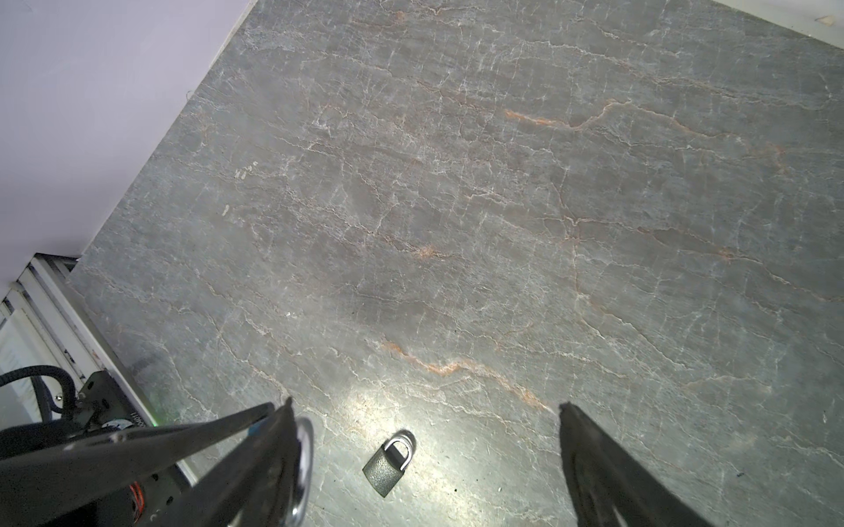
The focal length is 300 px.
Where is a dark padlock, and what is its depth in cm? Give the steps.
Pixel: (388, 463)
Edges: (372, 485), (411, 437)
Apparent size = sqrt((411 - 372)^2 + (485 - 437)^2) = 62 px
Real size: about 5.9 cm
Distance from the camera = focal length * real size / apparent size = 300 * 5.9 / 62 = 28.5 cm
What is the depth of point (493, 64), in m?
0.34
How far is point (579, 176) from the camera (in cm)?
29.7
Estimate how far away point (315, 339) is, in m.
0.33
